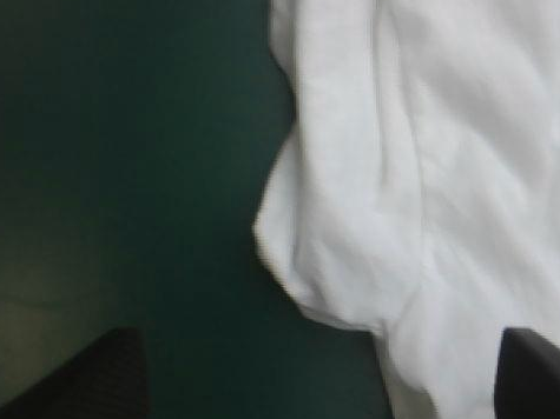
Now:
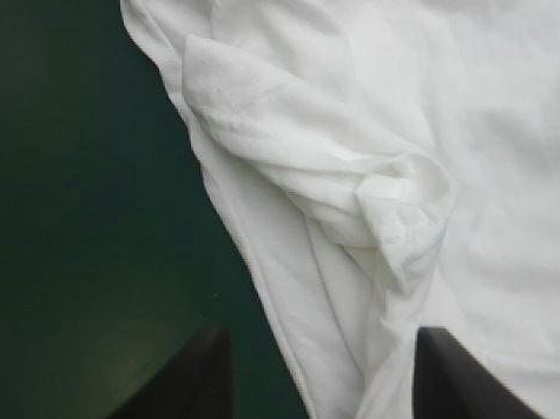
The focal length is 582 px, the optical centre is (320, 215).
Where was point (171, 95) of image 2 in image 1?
out of view
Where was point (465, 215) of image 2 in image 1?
out of view
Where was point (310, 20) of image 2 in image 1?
out of view
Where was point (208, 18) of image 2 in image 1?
out of view
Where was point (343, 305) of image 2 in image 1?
[441, 198]
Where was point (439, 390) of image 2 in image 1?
on the gripper
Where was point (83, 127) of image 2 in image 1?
out of view
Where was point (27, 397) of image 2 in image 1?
[26, 193]
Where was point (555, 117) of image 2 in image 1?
out of view
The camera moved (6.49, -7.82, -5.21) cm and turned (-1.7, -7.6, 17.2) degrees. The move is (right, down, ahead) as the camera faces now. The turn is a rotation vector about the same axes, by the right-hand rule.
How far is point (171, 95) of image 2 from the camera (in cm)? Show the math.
In image 1: out of view, so can't triangulate
Estimated depth ≈ 29.4 cm
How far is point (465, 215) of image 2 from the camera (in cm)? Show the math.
In image 1: out of view, so can't triangulate
Estimated depth ≈ 28.4 cm
